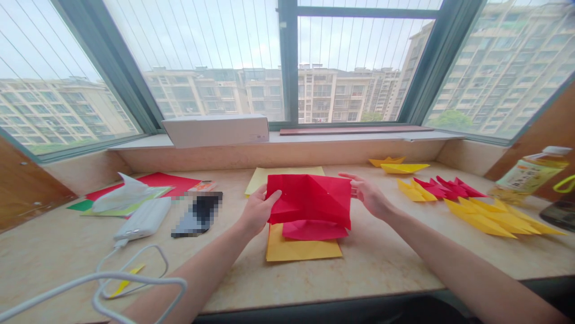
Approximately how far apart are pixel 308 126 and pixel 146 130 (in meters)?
0.870

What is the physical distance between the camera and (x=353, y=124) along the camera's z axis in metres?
0.872

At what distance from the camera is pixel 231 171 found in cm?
68.4

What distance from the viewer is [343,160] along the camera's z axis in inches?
27.48

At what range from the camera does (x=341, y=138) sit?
67.4cm

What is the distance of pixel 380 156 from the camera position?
0.710 metres

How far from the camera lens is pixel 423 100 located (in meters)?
0.805

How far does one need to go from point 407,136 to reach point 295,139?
52.4cm

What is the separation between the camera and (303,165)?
69.4 cm

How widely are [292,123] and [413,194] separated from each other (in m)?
0.678

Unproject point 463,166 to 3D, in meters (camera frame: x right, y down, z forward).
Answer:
(0.758, 0.041, 0.636)

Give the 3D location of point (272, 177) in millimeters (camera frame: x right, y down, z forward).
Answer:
(-52, 56, 339)

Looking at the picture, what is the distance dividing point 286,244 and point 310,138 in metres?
0.529

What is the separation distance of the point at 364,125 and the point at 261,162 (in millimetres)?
683

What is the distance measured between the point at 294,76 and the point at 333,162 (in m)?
0.582

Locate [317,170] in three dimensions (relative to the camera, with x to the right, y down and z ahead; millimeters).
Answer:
(95, 62, 594)

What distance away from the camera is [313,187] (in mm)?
354

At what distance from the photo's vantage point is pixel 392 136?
0.671 m
